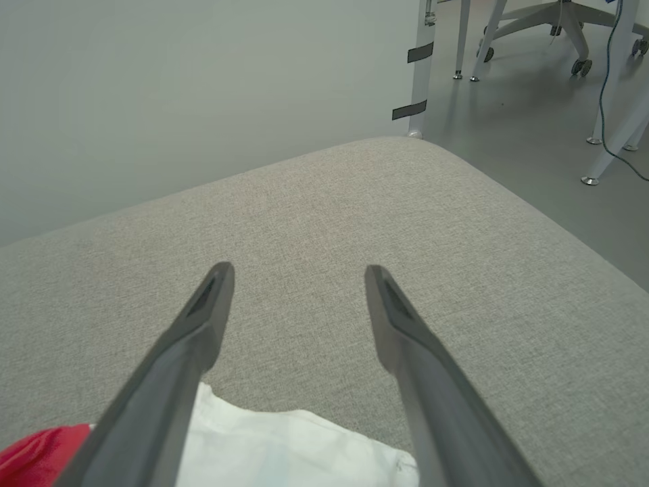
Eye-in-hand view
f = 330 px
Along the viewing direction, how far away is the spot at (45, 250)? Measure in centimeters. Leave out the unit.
30.5
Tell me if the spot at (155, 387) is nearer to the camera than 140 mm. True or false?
True.
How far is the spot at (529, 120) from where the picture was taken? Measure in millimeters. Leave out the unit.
1276
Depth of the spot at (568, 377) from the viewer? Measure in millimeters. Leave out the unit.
193
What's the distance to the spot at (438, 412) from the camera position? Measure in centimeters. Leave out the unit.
6.5
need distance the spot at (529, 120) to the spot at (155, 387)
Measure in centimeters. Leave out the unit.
152.0
